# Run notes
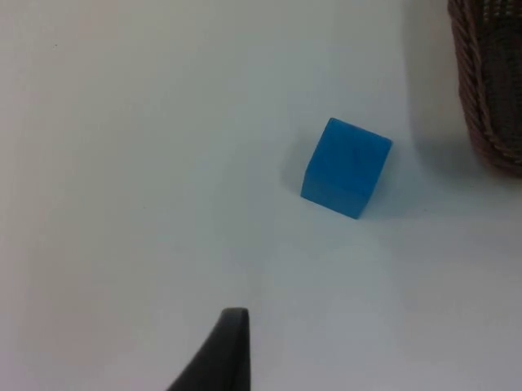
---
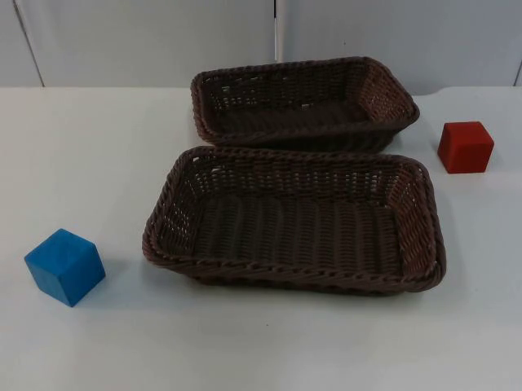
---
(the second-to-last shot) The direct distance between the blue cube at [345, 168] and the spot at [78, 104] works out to 23.3 cm.
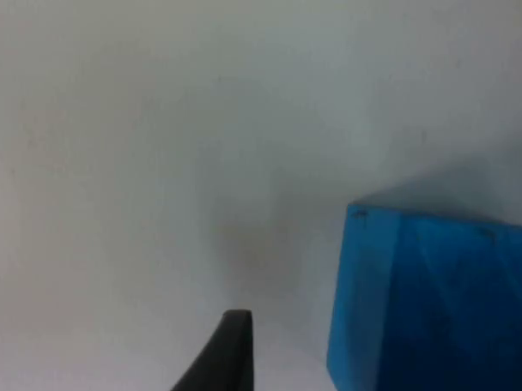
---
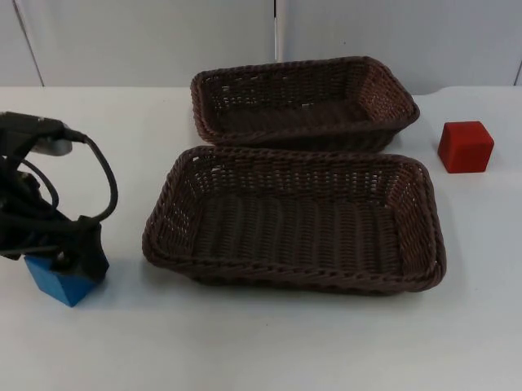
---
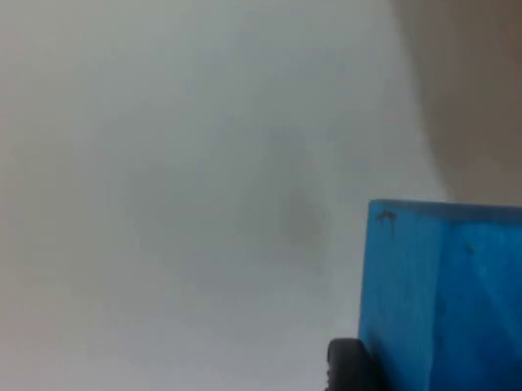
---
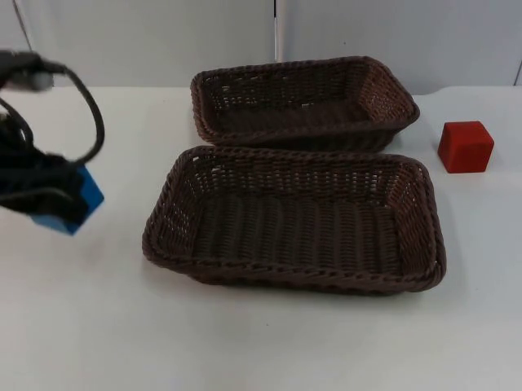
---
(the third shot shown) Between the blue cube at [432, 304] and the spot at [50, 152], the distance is 11.3 cm.
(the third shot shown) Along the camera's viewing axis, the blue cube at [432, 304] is 10.9 cm out.
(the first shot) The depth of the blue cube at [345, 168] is 35.4 cm.
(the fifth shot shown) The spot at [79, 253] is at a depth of 22.0 cm.
